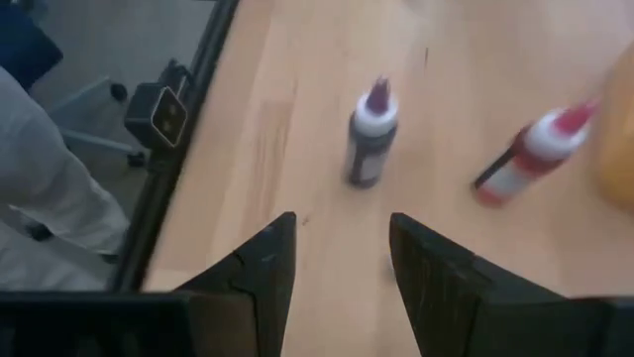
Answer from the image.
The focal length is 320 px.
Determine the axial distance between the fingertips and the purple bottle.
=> ~11.4 cm.
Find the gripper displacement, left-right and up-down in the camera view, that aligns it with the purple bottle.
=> 2.7 cm right / 1.8 cm up.
